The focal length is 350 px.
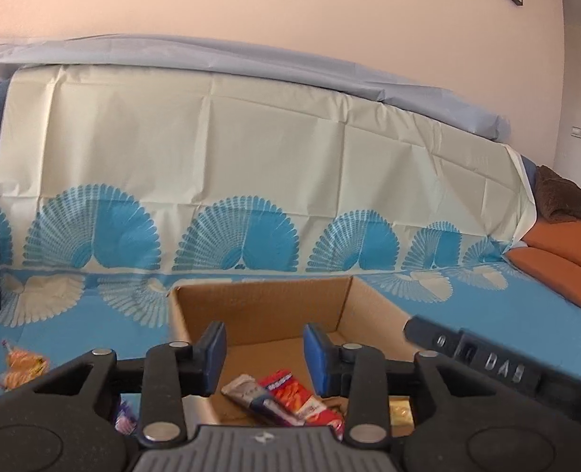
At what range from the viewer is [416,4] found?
3.093 feet

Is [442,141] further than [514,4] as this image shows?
No

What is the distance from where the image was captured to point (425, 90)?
3.150ft

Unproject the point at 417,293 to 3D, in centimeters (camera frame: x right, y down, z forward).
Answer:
(31.1, 13.8, 80.8)

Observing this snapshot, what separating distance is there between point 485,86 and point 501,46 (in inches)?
10.62

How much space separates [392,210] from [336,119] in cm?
27.6

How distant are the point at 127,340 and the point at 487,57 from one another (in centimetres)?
155.4

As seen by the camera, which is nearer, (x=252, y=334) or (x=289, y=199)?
(x=252, y=334)

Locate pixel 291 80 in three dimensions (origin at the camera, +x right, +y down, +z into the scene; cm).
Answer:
(0.7, -34.7, 72.7)

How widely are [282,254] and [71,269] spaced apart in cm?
43.3

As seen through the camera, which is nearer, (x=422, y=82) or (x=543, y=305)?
(x=543, y=305)

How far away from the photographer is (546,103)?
144.4cm

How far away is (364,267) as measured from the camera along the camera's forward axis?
0.862m

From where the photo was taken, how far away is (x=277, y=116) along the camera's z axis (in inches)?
27.79

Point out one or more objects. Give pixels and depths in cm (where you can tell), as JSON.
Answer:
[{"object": "purple packet", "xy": [124, 418]}, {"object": "sofa cover", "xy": [206, 166], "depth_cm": 64.9}, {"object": "orange packet", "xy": [20, 367], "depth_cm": 30.0}, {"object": "open cardboard box", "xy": [263, 308], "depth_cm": 47.4}, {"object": "gold packet", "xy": [400, 411]}]

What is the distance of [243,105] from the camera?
66.9 centimetres

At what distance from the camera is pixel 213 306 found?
0.439 meters

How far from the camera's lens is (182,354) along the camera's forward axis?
0.096 metres
